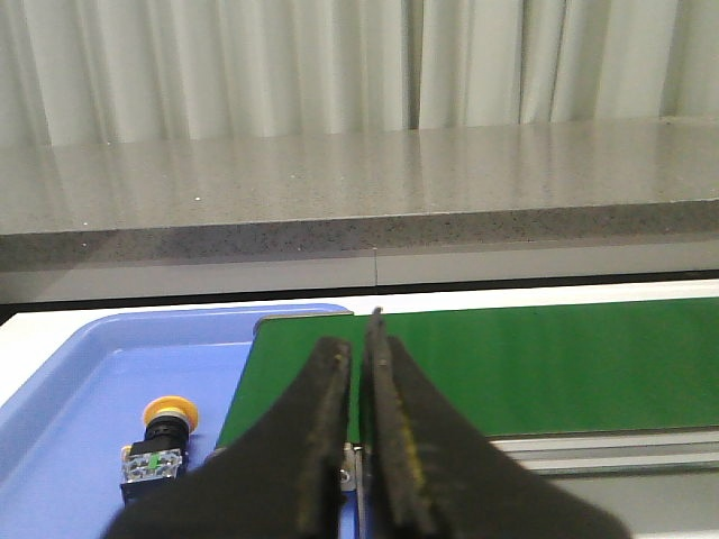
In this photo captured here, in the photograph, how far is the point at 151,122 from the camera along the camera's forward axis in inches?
45.50

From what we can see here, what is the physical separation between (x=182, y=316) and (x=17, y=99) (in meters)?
0.866

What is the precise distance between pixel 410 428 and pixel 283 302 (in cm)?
56.3

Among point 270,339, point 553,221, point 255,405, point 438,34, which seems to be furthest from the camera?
point 438,34

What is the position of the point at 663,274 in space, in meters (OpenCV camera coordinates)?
(0.347, 0.034, 0.637)

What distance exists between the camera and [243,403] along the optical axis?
0.350 metres

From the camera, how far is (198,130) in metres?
1.157

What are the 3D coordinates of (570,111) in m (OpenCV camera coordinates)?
(0.440, -0.279, 1.163)

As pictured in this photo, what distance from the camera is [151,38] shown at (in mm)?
1098

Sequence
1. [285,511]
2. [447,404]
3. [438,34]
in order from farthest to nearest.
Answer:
[438,34] > [447,404] > [285,511]

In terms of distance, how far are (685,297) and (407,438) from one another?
2.005 feet

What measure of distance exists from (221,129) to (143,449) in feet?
2.975

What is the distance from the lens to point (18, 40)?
108.1cm

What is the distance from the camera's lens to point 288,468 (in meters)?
0.067

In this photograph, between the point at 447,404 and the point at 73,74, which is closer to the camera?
the point at 447,404

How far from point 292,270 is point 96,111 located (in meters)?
0.759

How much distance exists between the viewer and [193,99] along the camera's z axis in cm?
113.5

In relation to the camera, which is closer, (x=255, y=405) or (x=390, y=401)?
(x=390, y=401)

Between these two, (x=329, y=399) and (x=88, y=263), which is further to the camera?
(x=88, y=263)

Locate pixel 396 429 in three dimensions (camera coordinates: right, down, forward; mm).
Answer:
(5, 27, 81)

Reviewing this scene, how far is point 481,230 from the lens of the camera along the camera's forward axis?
2.008 feet

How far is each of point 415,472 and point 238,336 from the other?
0.493 meters

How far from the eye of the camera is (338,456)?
8.9 centimetres
